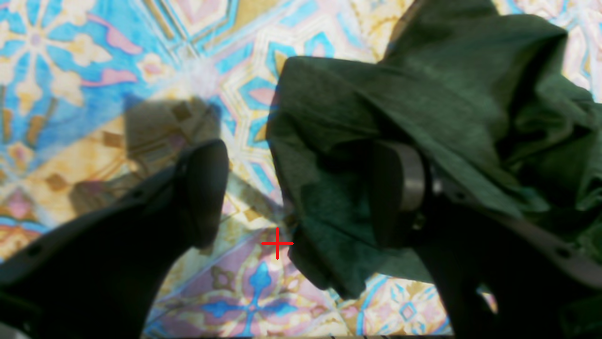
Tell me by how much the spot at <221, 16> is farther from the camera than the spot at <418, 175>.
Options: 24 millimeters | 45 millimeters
45 millimeters

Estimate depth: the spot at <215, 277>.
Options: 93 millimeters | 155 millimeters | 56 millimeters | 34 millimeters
155 millimeters

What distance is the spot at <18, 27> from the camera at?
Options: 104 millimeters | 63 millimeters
104 millimeters

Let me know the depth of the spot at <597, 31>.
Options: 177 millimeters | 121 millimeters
177 millimeters

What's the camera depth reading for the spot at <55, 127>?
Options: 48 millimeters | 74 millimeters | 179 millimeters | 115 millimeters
115 millimeters

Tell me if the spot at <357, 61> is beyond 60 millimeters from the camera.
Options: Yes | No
Yes

